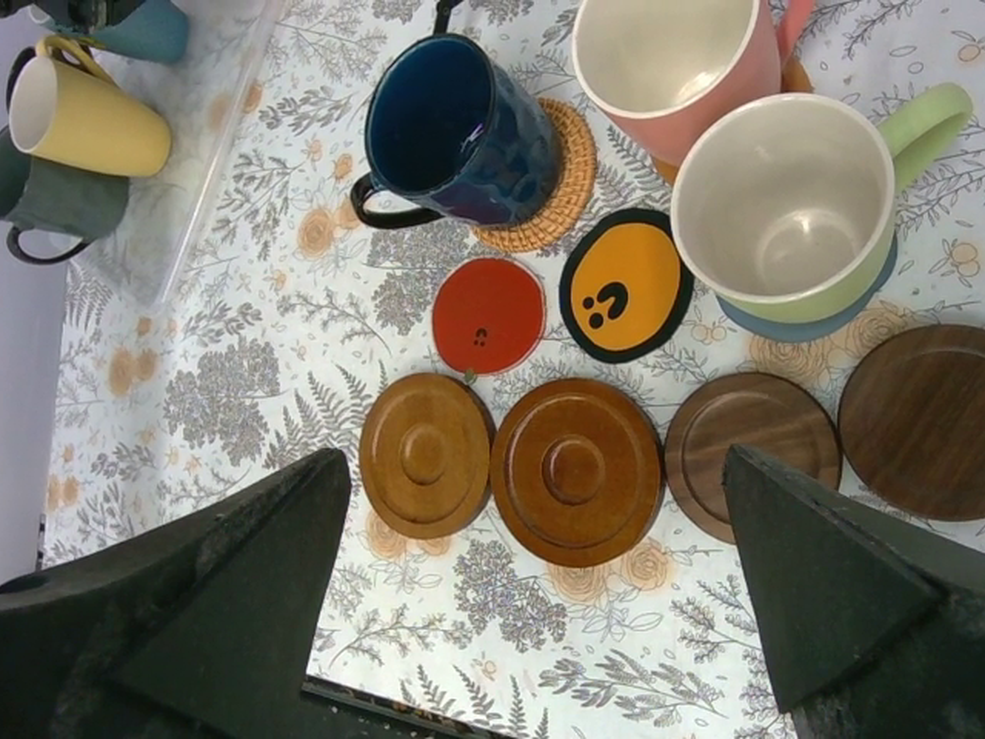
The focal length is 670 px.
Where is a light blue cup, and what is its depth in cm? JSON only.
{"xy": [150, 37], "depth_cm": 60.3}
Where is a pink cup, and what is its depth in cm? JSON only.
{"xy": [674, 60], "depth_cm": 34.9}
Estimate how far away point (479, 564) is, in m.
0.426
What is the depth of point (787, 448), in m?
0.335
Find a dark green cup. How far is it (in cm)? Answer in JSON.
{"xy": [45, 196], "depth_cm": 59.0}
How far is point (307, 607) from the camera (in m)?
0.122
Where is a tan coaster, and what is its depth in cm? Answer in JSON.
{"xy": [516, 239], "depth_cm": 42.5}
